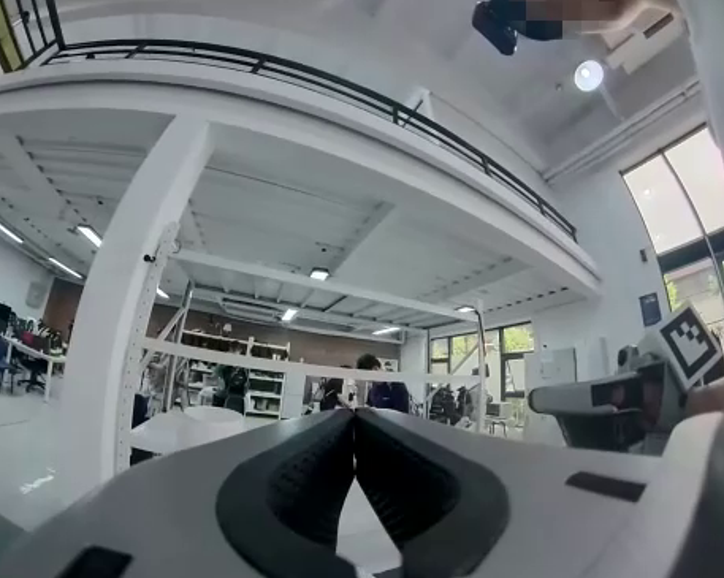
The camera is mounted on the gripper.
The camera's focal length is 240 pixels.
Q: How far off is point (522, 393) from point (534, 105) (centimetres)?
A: 522.6 centimetres
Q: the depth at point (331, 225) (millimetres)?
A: 2504 millimetres
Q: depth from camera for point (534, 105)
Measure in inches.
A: 113.4 inches
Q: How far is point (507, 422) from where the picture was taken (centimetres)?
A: 345.3 centimetres
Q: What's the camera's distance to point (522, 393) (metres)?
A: 4.101 metres
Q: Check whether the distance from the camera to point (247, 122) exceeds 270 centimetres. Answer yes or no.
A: no
